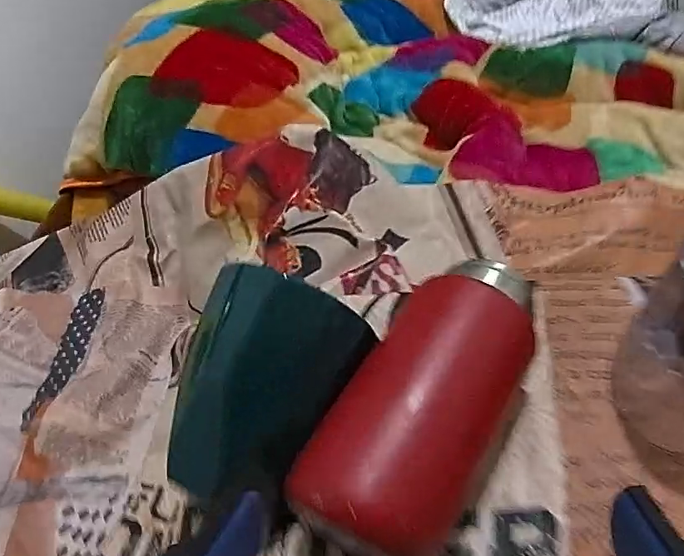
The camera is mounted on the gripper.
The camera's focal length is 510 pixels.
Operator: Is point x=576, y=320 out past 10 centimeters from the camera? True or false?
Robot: true
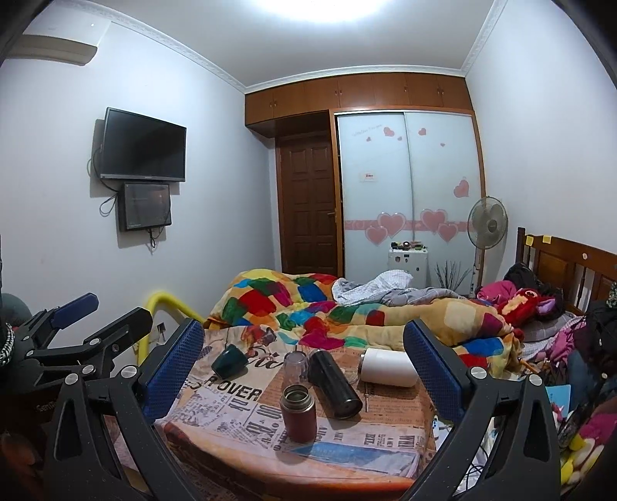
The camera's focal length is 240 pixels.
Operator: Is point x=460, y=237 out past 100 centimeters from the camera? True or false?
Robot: true
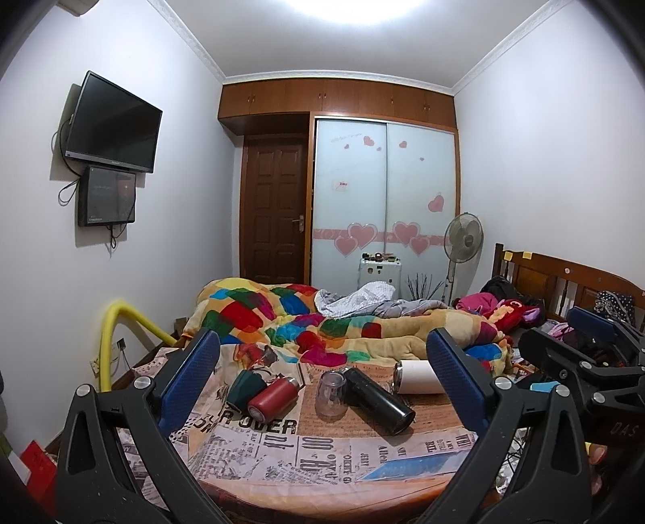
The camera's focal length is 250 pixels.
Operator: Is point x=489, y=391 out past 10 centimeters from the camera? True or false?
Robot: false
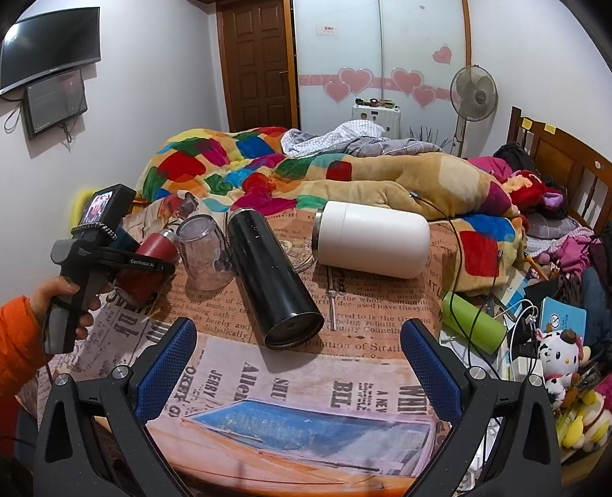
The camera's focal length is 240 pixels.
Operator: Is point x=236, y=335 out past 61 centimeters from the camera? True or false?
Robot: false
